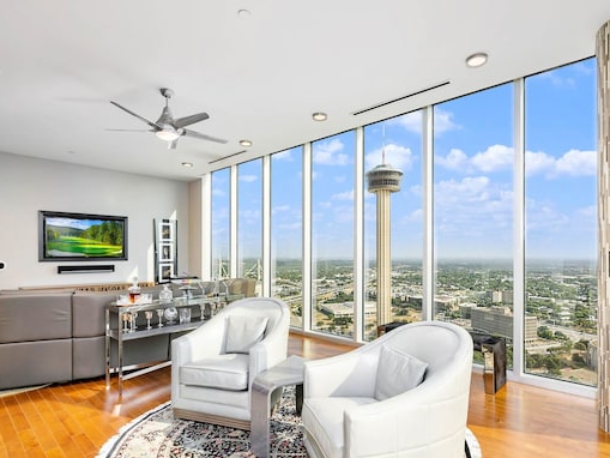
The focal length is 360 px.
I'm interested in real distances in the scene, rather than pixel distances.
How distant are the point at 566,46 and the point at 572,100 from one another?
571 mm

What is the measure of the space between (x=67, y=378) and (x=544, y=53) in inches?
210

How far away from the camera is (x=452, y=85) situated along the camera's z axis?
362 centimetres

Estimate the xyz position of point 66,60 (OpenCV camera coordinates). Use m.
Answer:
(-2.03, -1.43, 3.34)

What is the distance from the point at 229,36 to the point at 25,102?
9.15 ft

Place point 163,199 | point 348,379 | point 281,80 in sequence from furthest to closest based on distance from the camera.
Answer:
point 163,199 > point 281,80 > point 348,379

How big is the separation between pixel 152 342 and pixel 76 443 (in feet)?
5.23

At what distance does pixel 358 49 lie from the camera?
305 centimetres

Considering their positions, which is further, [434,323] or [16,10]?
[16,10]

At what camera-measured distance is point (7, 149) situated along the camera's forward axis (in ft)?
20.1

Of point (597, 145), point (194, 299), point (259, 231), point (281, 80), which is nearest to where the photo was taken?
point (597, 145)

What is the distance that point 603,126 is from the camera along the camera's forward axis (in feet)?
8.45

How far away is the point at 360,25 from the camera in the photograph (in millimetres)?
2737

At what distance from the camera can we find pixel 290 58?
3.22 meters

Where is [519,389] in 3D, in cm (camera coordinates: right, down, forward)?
(203, 151, 317)

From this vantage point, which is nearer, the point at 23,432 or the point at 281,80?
the point at 23,432

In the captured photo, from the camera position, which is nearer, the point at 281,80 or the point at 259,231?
the point at 281,80

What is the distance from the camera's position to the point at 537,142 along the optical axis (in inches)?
134

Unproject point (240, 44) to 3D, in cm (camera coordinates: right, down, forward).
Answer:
(-51, -148, 304)

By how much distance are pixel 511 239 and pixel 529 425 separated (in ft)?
5.74

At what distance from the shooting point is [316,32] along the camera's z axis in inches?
112

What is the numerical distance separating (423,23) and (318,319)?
13.8 ft

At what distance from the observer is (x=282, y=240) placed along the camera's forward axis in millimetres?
6255
